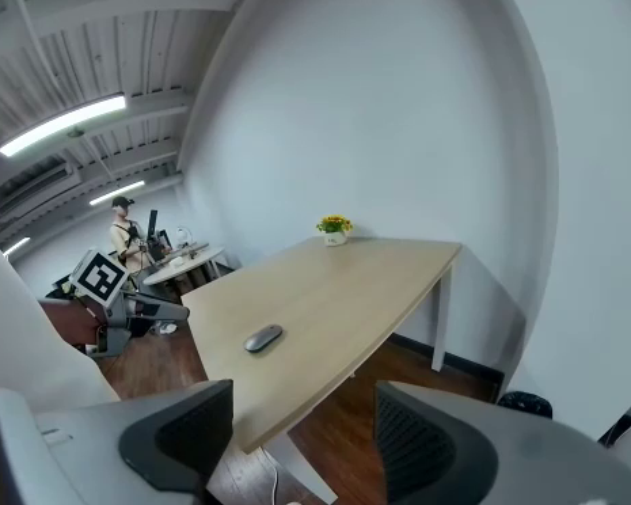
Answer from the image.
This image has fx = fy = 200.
**Question:** What's the camera's distance to the point at (339, 409)?
(a) 1666 millimetres
(b) 912 millimetres
(c) 3044 millimetres
**Answer:** b

**Question:** Taking depth into account, what's the distance between the point at (296, 369) and the point at (171, 352)?
(a) 4754 millimetres
(b) 2253 millimetres
(c) 10030 millimetres
**Answer:** b

**Question:** What's the camera depth reading for the point at (225, 315)?
(a) 352 millimetres
(b) 103 millimetres
(c) 651 millimetres
(d) 190 millimetres
**Answer:** c

**Question:** Is the point at (376, 221) nearer to the point the photo was taken from than the point at (182, 356)?
(a) Yes
(b) No
**Answer:** a

**Question:** Find the depth of the point at (318, 302).
(a) 328 millimetres
(b) 607 millimetres
**Answer:** b

**Question:** please estimate depth for the point at (171, 352)
(a) 1025 millimetres
(b) 3090 millimetres
(c) 5366 millimetres
(d) 1779 millimetres
**Answer:** d

**Question:** Along the viewing direction, how far away is the point at (296, 369)?
(a) 224 millimetres
(b) 138 millimetres
(c) 586 millimetres
(d) 362 millimetres
**Answer:** d

**Question:** Quick check: how far is the point at (376, 221) from the point at (339, 409)?
(a) 1045 millimetres
(b) 1792 millimetres
**Answer:** a

